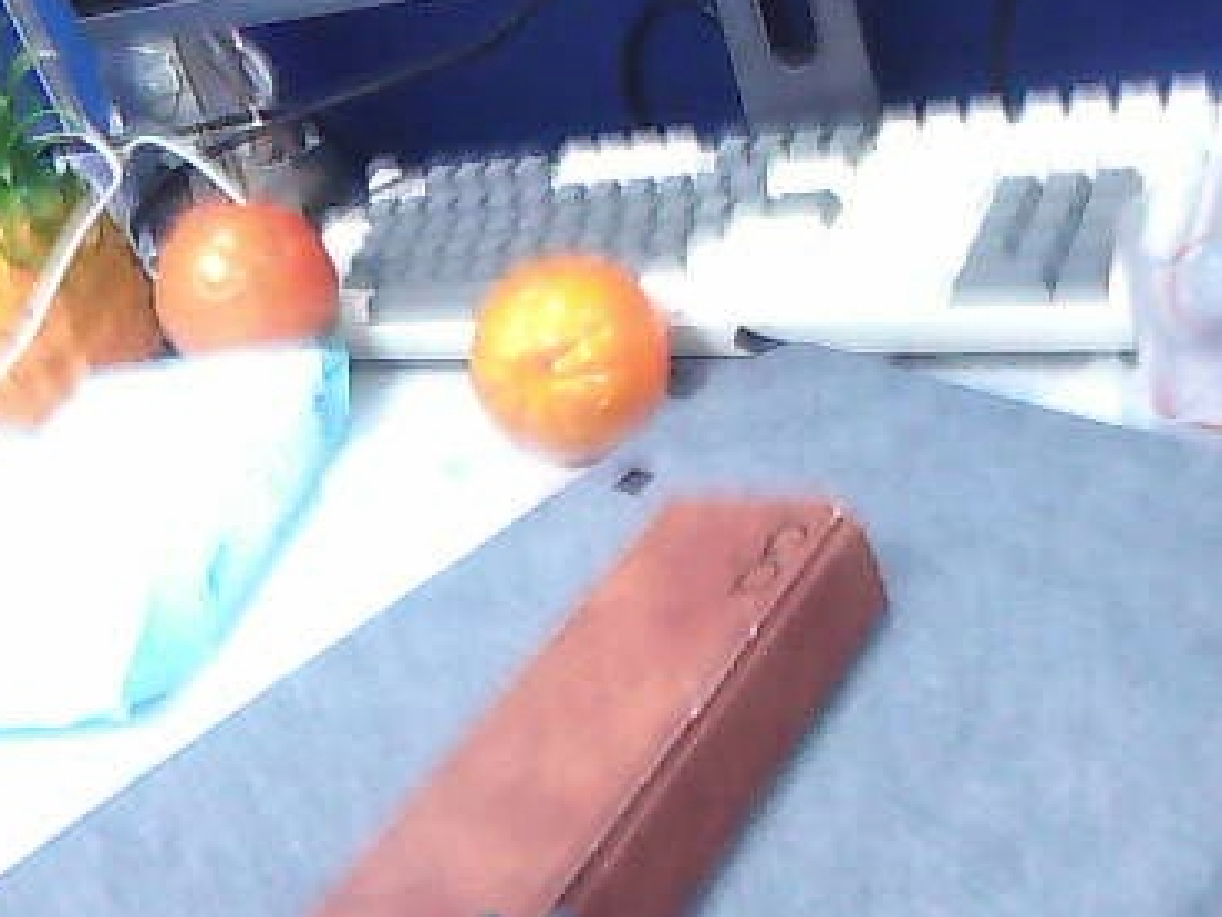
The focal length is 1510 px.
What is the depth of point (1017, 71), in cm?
67.3
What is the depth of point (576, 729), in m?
0.341
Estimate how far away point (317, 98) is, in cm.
78.6
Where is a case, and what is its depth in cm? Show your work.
Pixel: (609, 762)
Edge pixels: (494, 703), (705, 886)
Apparent span = √((705 - 494)² + (886 - 703)²) = 279 px
True span ≈ 6.6 cm
Depth = focal length × true span / apparent span = 1510 × 6.6 / 279 = 35.7 cm
